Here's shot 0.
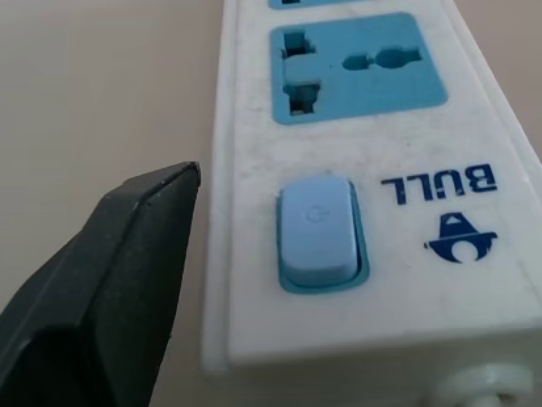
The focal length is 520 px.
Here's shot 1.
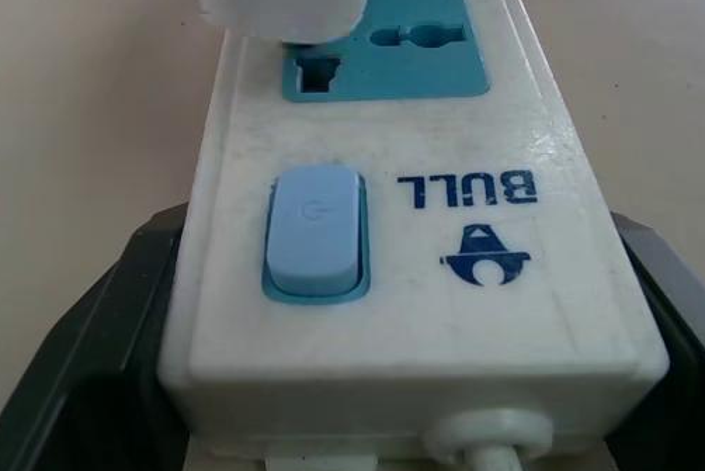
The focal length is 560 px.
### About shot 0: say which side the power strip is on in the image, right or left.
Right.

